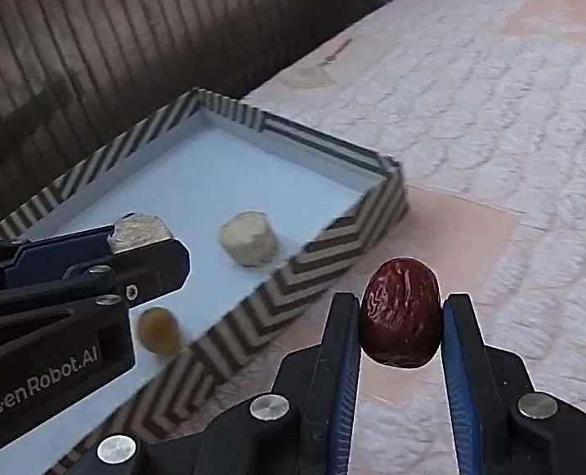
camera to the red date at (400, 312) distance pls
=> ~114 millimeters.
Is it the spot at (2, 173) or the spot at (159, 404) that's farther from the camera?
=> The spot at (2, 173).
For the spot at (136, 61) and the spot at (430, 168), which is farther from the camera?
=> The spot at (136, 61).
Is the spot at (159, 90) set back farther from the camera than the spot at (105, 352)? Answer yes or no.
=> Yes.
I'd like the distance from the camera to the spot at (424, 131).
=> ~345 millimeters.
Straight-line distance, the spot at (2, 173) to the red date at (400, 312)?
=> ~463 millimeters.
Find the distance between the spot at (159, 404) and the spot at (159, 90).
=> ~424 millimeters.
